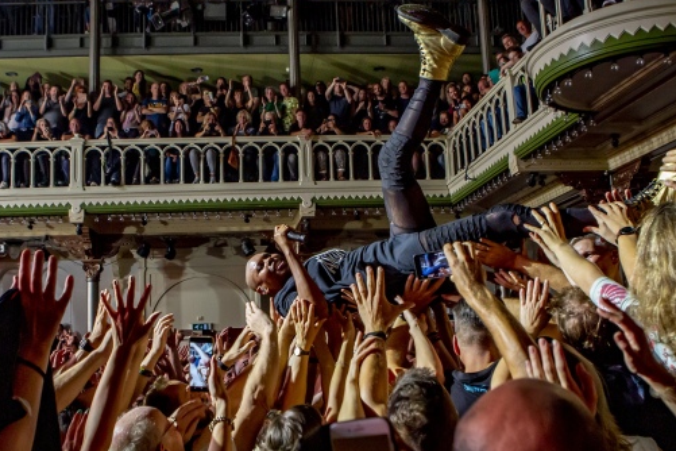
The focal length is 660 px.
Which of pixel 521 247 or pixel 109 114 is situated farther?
pixel 109 114

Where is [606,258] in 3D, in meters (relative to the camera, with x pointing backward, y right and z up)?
(-2.83, 1.09, -0.14)

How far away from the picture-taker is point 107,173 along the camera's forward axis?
10.7m

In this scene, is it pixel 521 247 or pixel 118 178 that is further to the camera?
pixel 118 178

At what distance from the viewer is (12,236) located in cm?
1120

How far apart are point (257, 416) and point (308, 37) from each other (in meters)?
12.1

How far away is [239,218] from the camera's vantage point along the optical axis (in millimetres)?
11363

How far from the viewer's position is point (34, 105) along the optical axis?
11.8m

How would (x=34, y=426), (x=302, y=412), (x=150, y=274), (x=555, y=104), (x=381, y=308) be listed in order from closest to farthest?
(x=34, y=426), (x=302, y=412), (x=381, y=308), (x=555, y=104), (x=150, y=274)

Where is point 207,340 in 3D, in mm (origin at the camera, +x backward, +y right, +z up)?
(-3434, -693, -610)

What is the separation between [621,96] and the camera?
6.40 meters

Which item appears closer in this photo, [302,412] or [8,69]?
[302,412]

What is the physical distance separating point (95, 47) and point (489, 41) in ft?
23.5

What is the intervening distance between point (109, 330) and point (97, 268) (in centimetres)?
940

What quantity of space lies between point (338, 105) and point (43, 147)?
16.6 feet

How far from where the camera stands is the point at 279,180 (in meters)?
10.7

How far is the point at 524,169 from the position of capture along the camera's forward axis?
8.13m

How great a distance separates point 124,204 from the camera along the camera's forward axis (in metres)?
10.5

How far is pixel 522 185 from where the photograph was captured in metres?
9.48

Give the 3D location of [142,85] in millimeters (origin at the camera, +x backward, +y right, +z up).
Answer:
(-12603, -3756, 2676)

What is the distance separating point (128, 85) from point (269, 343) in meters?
11.7

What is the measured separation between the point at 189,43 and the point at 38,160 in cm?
386

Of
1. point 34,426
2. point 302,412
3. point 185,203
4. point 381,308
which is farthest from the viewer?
point 185,203
